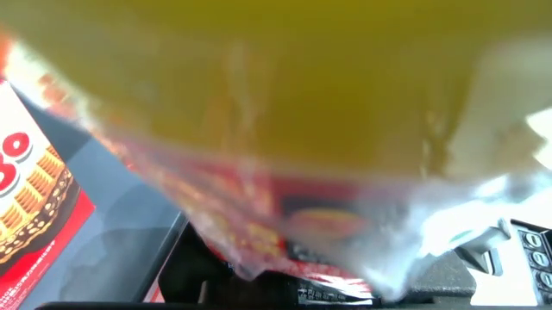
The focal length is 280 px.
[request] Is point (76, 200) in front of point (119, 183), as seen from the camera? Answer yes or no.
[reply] yes
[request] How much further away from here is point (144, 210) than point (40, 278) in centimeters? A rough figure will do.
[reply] approx. 5 cm
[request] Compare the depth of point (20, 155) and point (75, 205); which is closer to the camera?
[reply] point (20, 155)
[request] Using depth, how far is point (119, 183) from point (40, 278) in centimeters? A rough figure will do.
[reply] approx. 9 cm
